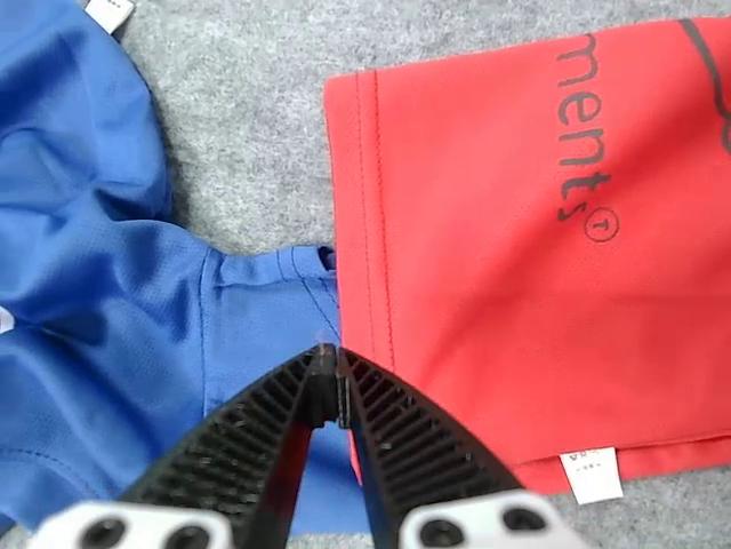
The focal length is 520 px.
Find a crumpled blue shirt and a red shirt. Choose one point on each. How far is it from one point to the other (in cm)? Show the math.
Crumpled blue shirt: at (91, 286), depth ≈ 18.3 cm
Red shirt: at (514, 230), depth ≈ 16.6 cm
Offset across the image ≈ 14.4 cm
Depth offset = 18.3 - 16.6 = 1.7 cm
Distance = √(offset across the image² + depth offset²) = √(14.4² + 1.7²) = 14.5 cm
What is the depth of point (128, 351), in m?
0.20
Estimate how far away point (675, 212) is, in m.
0.17
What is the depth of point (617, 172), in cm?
16.3
